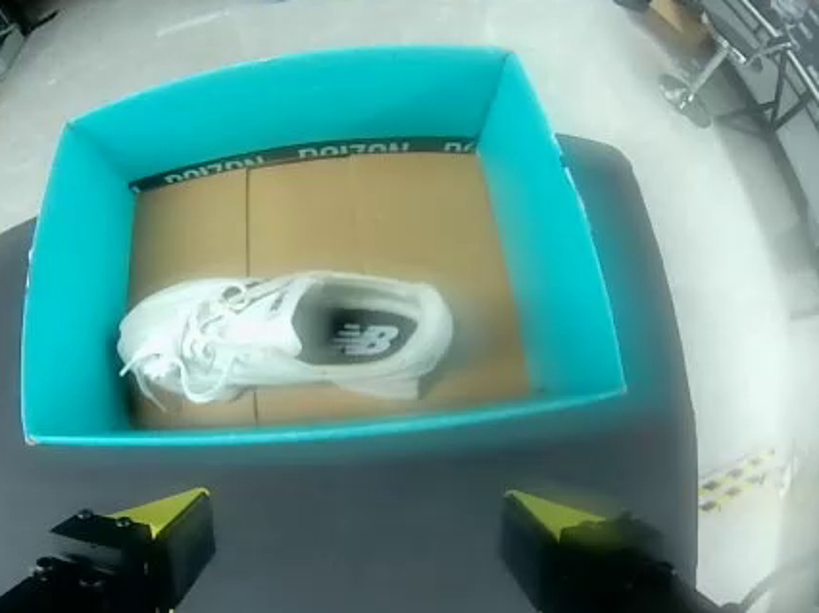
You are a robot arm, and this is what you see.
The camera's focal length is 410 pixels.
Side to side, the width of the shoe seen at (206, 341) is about 2.8 inches.
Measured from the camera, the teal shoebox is 12.5 inches away.
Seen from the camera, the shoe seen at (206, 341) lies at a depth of 11.0 inches.
